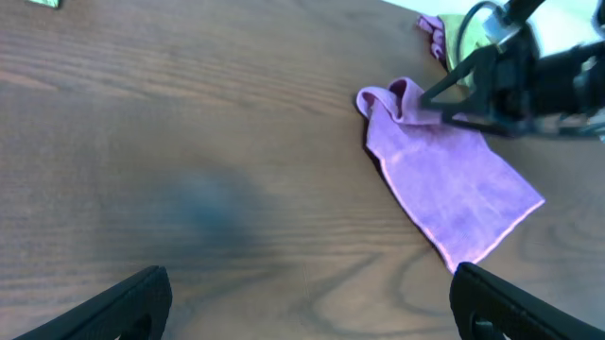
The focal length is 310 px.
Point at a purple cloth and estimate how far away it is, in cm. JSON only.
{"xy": [465, 196], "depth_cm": 42.0}
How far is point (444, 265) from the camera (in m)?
0.34
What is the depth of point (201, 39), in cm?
37.0
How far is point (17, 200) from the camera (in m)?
0.21
